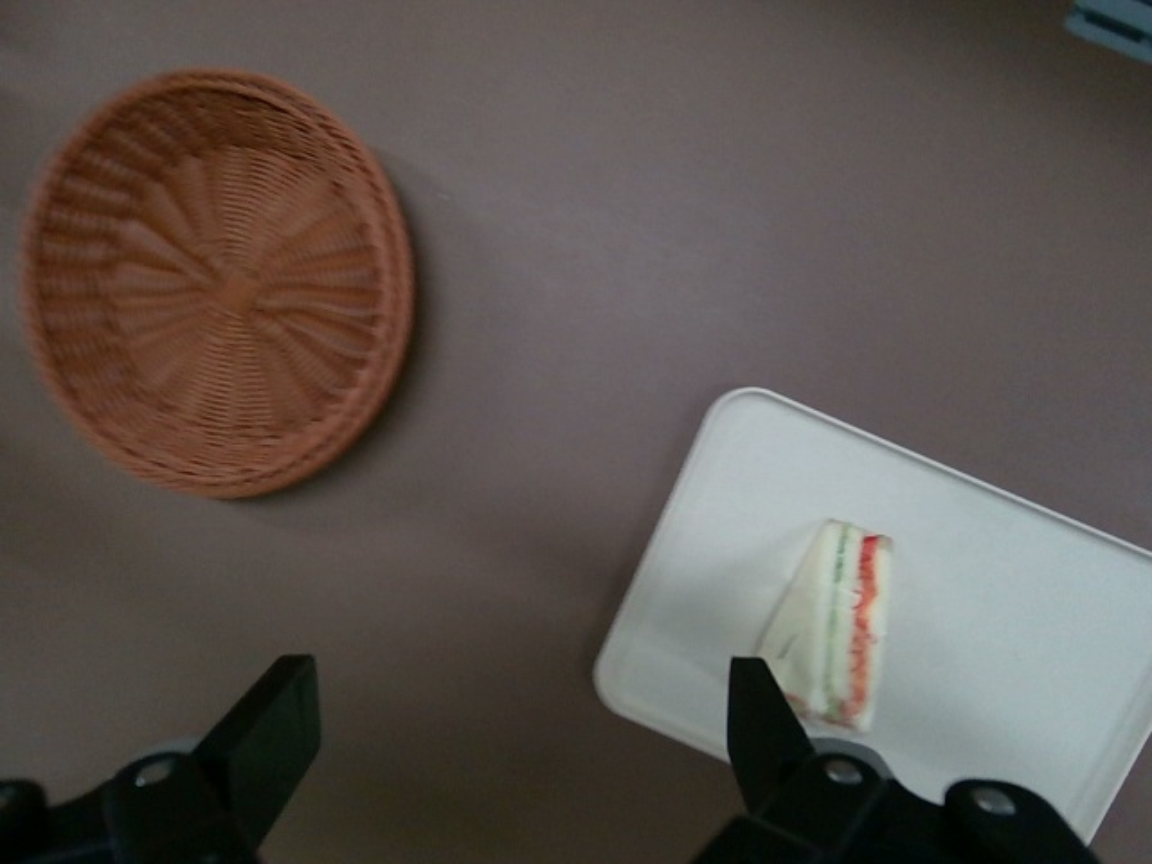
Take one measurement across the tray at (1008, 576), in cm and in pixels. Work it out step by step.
Real size: about 20.9 cm
Opposite edges: (854, 742), (966, 476)
Size in the image = sqrt((966 - 854)^2 + (742 - 476)^2) = 289 px
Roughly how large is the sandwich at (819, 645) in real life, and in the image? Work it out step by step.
Real size: about 14.4 cm
Opposite edges: (808, 719), (839, 522)
Size in the image = sqrt((839 - 808)^2 + (719 - 522)^2) = 199 px
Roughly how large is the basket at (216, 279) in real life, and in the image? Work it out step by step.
Real size: about 28.9 cm
Opposite edges: (72, 137), (365, 429)
Size in the image = sqrt((365 - 72)^2 + (429 - 137)^2) = 414 px
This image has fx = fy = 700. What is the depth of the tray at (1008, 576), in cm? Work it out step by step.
Distance = focal length * real size / size in the image = 700 * 20.9 / 289 = 50.6 cm
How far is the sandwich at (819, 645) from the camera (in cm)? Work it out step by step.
Distance = focal length * real size / size in the image = 700 * 14.4 / 199 = 50.7 cm
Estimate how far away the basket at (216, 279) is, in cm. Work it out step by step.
Distance = focal length * real size / size in the image = 700 * 28.9 / 414 = 48.9 cm
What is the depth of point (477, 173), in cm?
51.1
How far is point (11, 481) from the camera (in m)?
0.565
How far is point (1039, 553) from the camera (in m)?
0.492
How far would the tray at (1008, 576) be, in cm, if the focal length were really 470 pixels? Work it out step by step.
Distance = focal length * real size / size in the image = 470 * 20.9 / 289 = 34.0 cm
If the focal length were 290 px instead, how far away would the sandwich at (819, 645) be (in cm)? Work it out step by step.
Distance = focal length * real size / size in the image = 290 * 14.4 / 199 = 21.0 cm
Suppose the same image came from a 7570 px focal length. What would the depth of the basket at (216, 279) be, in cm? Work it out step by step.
Distance = focal length * real size / size in the image = 7570 * 28.9 / 414 = 528.4 cm
